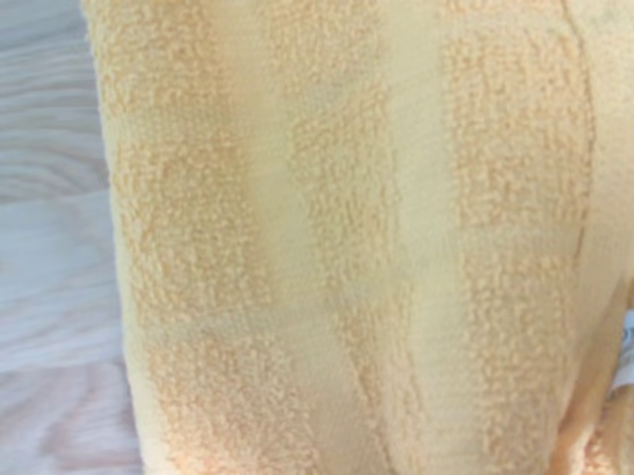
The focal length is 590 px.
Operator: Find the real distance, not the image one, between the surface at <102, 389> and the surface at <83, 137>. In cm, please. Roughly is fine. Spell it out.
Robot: eight centimetres
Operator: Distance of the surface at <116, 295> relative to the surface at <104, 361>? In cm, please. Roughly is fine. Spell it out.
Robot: two centimetres
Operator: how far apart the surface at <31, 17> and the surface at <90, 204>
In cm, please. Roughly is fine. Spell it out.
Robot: seven centimetres
